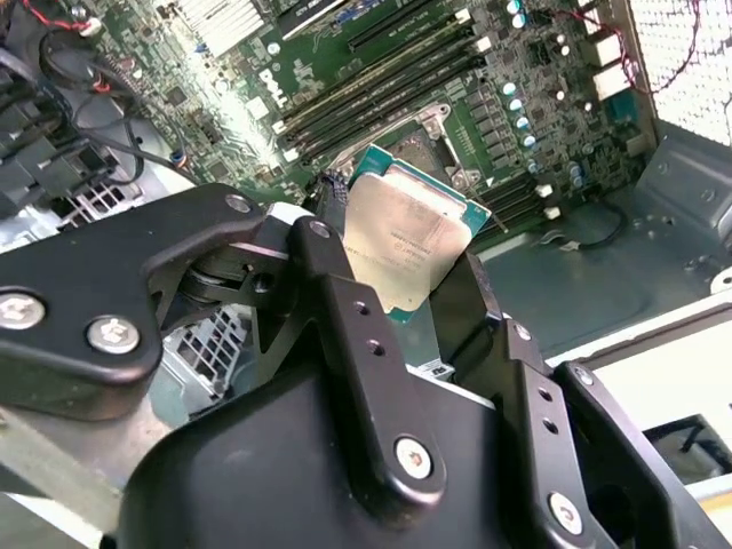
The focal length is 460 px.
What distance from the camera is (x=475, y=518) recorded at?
69mm

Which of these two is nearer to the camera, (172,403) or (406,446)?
(406,446)

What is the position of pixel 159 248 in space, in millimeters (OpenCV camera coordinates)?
(-37, -4, 82)

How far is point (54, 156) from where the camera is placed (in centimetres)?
26.9

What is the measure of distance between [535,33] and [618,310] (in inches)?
7.35

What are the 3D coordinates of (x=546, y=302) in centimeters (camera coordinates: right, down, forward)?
(11.9, 2.1, 29.7)

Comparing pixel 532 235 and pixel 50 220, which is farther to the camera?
pixel 532 235

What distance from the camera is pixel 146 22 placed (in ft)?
0.978

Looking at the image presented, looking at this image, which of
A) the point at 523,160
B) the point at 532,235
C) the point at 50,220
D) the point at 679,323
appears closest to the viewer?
the point at 679,323

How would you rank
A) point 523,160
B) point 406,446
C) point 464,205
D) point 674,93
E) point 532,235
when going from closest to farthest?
point 406,446 < point 464,205 < point 674,93 < point 523,160 < point 532,235

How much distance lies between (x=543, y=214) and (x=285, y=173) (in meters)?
0.203

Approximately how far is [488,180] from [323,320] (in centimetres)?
29.3

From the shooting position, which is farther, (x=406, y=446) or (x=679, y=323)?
(x=679, y=323)

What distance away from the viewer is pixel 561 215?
1.185 feet

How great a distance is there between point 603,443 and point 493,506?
0.043 metres

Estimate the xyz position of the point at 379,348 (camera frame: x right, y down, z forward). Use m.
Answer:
(0.003, 0.014, 0.083)

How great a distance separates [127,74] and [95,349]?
32.3cm

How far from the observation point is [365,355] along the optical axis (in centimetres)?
7.8

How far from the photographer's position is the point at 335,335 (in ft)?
0.263

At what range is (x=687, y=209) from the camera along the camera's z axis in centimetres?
24.9

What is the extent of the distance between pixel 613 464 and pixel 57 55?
38.4 cm

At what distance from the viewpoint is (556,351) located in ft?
0.808

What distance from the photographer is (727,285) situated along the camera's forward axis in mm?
219
